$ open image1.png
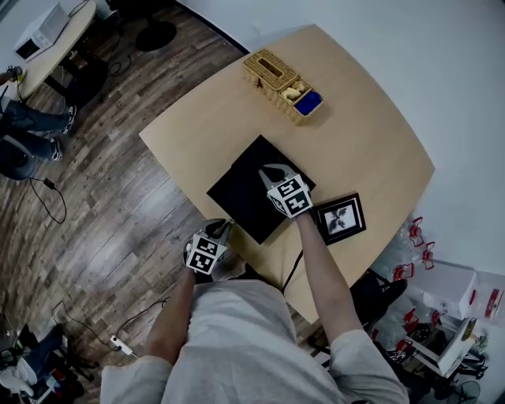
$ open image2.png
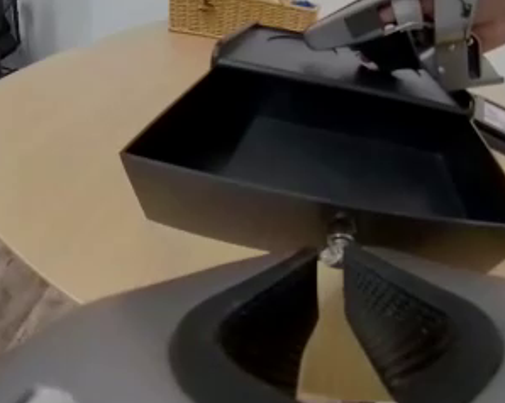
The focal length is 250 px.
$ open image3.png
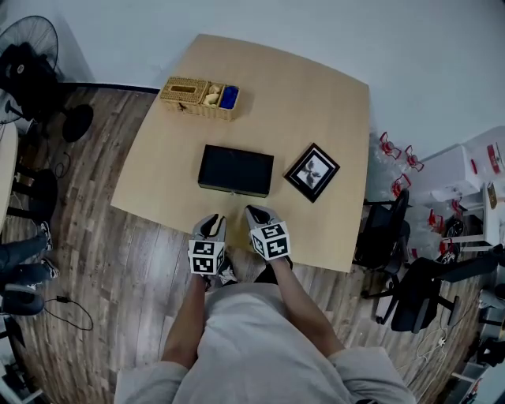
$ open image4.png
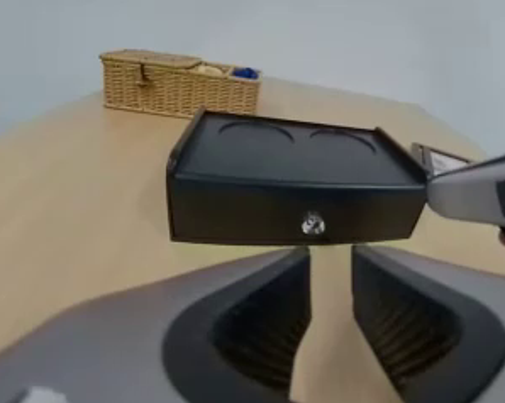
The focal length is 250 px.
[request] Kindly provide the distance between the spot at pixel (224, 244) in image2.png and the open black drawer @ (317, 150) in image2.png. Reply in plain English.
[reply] Just about 0.116 metres.
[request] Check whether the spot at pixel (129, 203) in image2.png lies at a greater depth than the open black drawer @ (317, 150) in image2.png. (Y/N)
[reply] N
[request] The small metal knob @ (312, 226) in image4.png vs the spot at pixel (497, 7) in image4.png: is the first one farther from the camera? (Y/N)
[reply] N
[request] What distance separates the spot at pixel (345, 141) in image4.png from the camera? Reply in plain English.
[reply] 0.285 metres, roughly.
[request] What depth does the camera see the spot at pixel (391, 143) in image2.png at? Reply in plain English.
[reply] 0.219 metres or so.
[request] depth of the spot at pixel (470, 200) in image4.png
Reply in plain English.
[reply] 0.110 metres from the camera.
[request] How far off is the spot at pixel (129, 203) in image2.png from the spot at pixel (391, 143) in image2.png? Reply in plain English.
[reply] 0.228 metres
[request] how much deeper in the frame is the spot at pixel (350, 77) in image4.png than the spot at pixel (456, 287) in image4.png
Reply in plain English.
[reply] I'd say 0.760 metres.
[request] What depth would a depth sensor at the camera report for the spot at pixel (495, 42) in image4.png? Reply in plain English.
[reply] Maybe 0.616 metres.
